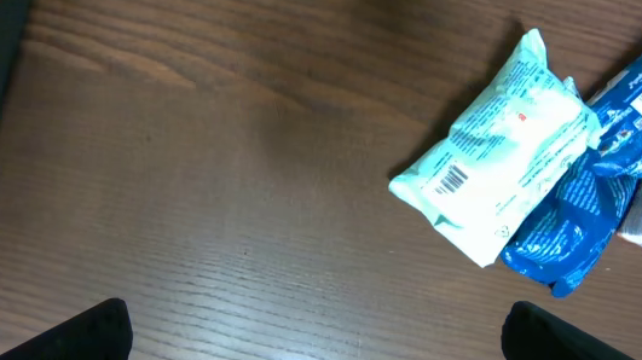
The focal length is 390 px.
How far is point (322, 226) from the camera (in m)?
0.263
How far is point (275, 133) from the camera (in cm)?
26.2
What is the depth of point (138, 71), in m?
0.257
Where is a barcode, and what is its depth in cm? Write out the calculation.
Location: (455, 178)
Endpoints: (443, 194), (461, 169)
Apparent size = sqrt((461 - 443)^2 + (194 - 169)^2) = 31 px
Real size ≈ 1.8 cm
Depth = focal length * real size / apparent size = 390 * 1.8 / 31 = 22.6 cm
